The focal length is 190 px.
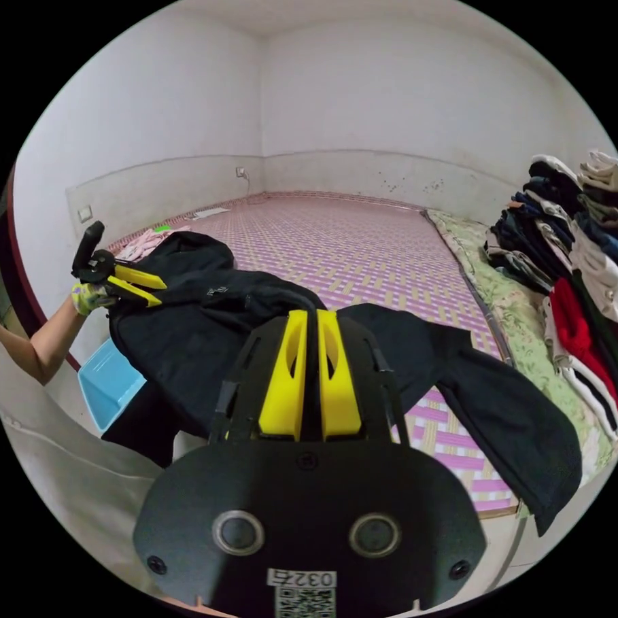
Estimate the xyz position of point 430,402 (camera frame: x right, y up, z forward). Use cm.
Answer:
(15.5, -11.9, 19.8)

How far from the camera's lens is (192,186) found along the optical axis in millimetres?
1332

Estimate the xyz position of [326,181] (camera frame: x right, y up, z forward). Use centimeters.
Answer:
(17.6, 132.2, 173.3)

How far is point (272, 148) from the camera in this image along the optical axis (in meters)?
1.70

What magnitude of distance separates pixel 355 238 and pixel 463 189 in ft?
4.78

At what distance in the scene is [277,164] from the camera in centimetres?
180.5

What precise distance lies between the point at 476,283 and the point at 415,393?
0.46m

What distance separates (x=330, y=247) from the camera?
65.4cm

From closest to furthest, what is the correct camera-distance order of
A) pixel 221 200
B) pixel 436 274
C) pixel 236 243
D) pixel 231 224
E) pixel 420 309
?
pixel 420 309
pixel 436 274
pixel 236 243
pixel 231 224
pixel 221 200

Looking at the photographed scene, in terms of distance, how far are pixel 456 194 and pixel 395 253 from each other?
1429 mm

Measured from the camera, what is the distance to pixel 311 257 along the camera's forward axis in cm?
58.3

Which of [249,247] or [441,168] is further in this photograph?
[441,168]

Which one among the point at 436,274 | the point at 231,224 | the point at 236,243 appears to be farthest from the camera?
the point at 231,224

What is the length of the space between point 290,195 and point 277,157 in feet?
1.60

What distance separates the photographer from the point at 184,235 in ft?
2.01

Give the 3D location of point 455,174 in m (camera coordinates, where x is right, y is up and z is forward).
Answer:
(1.267, 1.180, 1.108)

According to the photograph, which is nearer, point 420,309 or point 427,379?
point 427,379

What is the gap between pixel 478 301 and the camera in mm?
380

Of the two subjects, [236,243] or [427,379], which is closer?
[427,379]

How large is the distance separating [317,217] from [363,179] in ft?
3.21

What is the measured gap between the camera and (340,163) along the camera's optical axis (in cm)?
155.5

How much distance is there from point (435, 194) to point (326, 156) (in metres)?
1.11

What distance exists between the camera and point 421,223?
1099 millimetres
